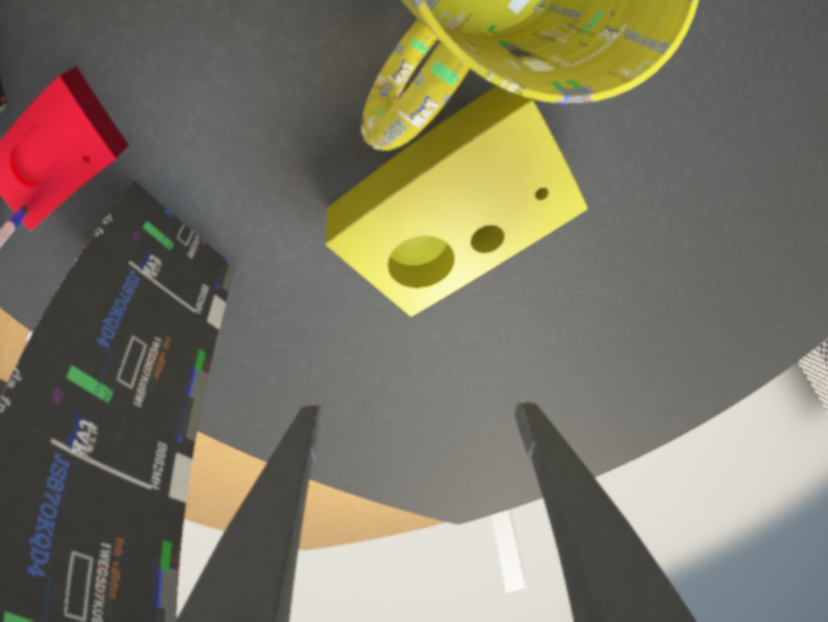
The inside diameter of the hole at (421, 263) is 31 mm.
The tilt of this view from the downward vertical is 47 degrees.
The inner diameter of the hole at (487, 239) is 16 mm.
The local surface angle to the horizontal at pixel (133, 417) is 90 degrees.
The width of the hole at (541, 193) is 7 mm.
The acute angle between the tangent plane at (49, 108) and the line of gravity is 90 degrees.
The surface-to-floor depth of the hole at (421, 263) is 17 mm.
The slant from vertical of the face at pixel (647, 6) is 2 degrees.
